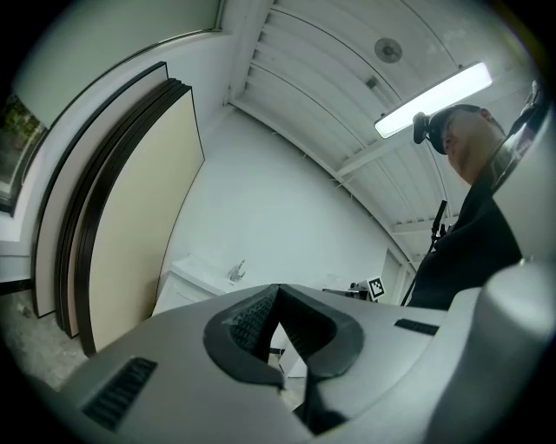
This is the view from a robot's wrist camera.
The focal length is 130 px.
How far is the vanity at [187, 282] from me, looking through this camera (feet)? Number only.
2.5
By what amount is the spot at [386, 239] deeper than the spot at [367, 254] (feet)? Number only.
1.2
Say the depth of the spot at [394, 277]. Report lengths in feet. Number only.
9.3
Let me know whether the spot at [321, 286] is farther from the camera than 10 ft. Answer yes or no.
no
